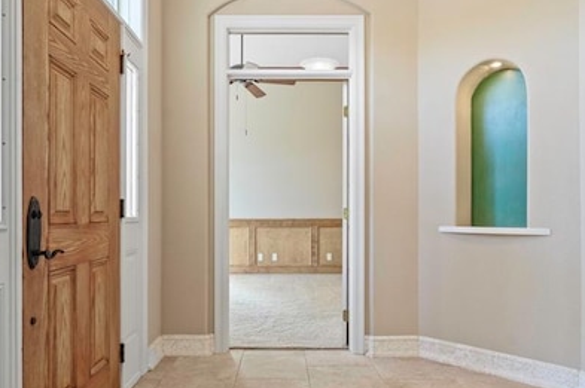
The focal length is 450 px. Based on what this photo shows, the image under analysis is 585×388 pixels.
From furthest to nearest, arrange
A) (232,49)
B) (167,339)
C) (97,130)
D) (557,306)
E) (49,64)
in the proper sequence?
(232,49) → (167,339) → (557,306) → (97,130) → (49,64)

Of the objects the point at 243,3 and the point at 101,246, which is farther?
the point at 243,3

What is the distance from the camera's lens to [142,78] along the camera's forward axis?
3012 mm

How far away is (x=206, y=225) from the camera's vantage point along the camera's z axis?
137 inches

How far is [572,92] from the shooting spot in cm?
284

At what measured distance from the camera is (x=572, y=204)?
9.21 ft

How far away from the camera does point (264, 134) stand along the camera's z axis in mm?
8339

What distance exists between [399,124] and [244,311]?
9.04 feet

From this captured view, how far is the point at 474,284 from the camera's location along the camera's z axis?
3212 millimetres

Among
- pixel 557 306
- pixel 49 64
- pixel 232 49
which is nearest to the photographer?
pixel 49 64

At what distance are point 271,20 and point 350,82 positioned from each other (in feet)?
2.52

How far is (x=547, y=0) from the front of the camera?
2.97 m

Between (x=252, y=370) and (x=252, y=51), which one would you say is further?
(x=252, y=51)

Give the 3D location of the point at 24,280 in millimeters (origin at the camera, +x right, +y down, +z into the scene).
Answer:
(-965, 312, 1599)

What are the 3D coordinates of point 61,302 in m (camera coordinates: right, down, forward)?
(-0.99, 0.47, 1.90)

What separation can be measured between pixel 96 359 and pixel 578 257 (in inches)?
110

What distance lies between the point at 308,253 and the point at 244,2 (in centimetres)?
524

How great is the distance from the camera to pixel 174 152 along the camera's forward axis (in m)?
3.47

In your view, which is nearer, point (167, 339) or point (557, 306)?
point (557, 306)

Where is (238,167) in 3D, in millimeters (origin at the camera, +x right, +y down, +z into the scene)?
(-985, -478, 8286)

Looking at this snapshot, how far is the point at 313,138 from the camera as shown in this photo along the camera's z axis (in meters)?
8.39

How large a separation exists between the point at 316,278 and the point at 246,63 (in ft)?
14.8

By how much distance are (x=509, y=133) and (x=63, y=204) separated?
2865mm
